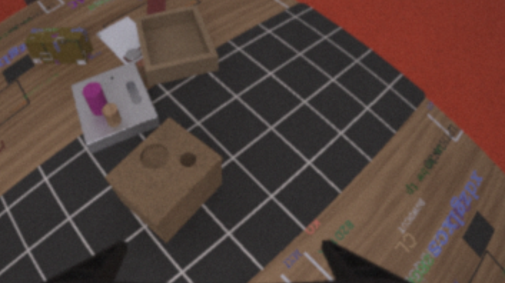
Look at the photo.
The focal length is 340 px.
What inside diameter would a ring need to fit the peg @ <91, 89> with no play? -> 21 millimeters
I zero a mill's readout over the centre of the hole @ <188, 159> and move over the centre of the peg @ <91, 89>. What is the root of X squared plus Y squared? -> 134 millimeters
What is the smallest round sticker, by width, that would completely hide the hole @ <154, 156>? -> 25 millimeters
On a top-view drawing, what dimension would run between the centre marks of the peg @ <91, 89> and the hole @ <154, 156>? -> 110 millimeters
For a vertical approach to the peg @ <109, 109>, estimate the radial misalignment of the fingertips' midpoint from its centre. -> 197 millimeters
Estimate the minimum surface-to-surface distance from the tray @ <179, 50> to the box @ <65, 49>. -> 63 millimeters
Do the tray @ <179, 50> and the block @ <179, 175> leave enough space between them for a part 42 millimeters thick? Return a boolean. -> true
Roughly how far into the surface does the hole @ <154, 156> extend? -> 6 millimeters
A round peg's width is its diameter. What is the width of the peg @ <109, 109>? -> 16 millimeters
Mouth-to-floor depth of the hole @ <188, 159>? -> 9 millimeters
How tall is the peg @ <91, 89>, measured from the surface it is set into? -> 32 millimeters
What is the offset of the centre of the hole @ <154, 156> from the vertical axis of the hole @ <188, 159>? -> 29 millimeters
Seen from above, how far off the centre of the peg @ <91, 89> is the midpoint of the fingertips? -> 223 millimeters
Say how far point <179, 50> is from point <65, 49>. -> 148 millimeters
